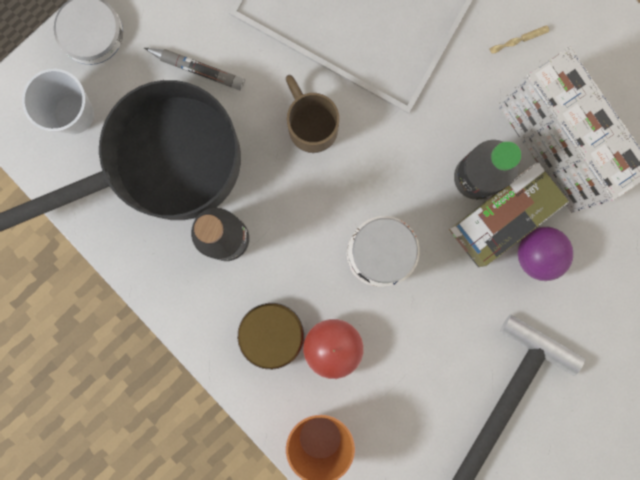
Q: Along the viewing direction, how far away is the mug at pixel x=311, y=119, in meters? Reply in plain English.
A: The depth is 1.40 m.
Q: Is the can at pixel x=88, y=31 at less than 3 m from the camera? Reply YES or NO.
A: YES.
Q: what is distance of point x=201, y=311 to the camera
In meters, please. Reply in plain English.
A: It's roughly 1.39 m from the lens.
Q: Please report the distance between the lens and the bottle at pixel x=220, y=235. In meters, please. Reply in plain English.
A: 1.17 m, roughly.
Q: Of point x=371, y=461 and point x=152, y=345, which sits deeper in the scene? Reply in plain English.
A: Point x=152, y=345 is the more distant one.
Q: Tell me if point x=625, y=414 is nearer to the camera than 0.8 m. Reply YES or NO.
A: NO.
